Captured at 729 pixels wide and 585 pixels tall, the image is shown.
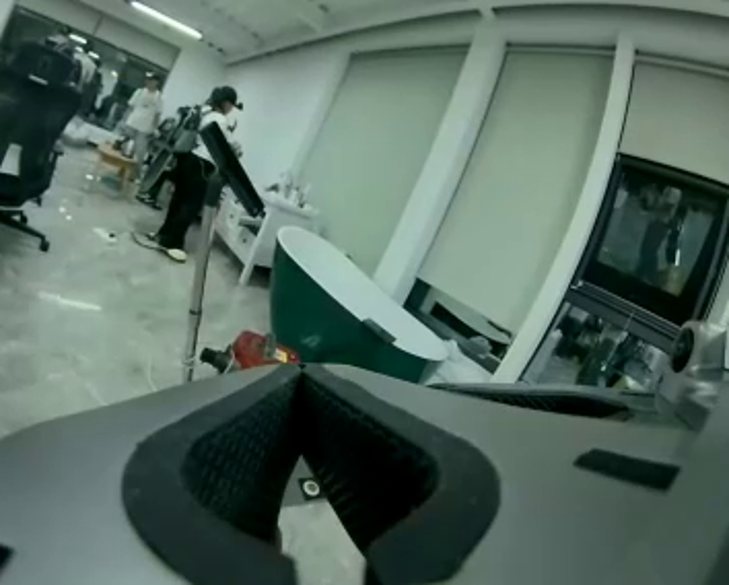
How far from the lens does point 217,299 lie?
2062 mm

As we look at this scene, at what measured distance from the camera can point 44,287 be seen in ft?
3.585

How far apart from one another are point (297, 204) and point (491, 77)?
185.0 centimetres

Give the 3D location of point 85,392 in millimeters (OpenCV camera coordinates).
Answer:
(-992, 443, 897)

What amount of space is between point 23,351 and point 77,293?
52.6cm

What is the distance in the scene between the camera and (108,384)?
39.21 inches

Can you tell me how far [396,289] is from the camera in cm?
221.2

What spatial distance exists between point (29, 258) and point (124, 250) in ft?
2.456

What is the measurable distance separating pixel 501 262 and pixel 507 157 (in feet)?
2.274

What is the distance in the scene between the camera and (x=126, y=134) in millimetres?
2761

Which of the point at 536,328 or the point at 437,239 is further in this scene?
the point at 437,239

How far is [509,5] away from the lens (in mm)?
1537

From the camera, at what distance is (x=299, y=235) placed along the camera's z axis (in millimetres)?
2162

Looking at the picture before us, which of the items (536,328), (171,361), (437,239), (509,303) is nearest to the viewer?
(171,361)

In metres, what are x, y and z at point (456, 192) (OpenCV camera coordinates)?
(0.663, -0.675, 2.128)

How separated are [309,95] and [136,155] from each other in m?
2.256

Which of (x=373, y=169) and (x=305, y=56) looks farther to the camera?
(x=305, y=56)

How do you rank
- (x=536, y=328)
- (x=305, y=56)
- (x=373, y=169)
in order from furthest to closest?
(x=305, y=56), (x=373, y=169), (x=536, y=328)

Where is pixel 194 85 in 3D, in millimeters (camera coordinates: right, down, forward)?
(-2639, -3221, 3701)

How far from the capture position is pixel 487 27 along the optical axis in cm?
176.8

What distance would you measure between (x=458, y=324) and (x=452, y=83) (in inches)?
76.72

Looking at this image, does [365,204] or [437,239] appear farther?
[365,204]

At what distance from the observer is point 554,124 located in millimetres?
1721
